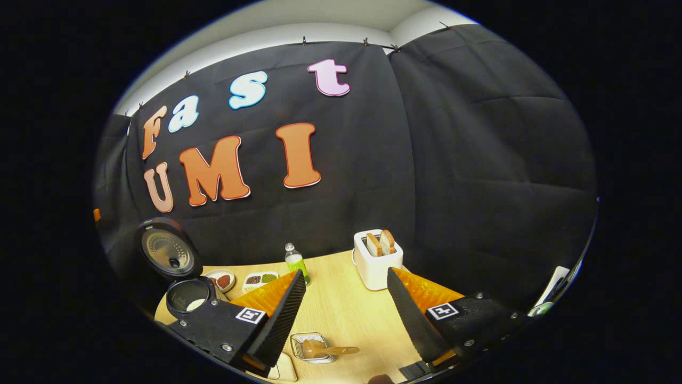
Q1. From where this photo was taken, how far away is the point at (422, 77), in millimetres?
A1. Around 583 millimetres.

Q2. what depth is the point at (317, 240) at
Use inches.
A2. About 31 inches.

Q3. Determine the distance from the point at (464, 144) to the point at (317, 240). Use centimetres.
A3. Approximately 83 centimetres.

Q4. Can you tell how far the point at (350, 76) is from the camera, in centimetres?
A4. 65 centimetres or so.

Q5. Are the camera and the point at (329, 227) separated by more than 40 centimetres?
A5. Yes

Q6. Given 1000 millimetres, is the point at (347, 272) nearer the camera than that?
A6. Yes

